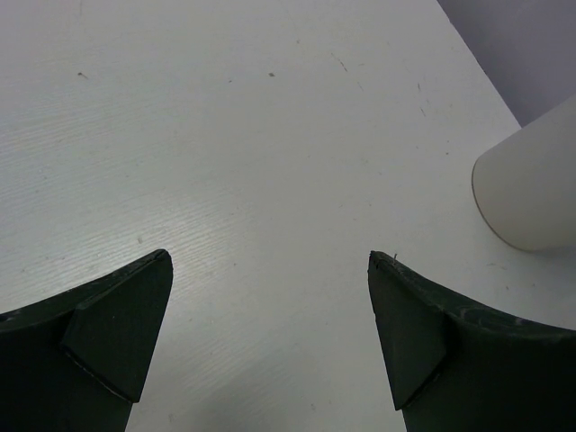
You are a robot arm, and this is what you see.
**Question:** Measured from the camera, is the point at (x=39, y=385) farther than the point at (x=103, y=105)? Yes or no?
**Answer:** no

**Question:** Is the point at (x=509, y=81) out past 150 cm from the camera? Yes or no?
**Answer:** no

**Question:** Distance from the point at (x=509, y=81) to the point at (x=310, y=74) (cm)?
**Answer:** 40.7 cm

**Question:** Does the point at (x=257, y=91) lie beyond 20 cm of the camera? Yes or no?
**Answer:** yes

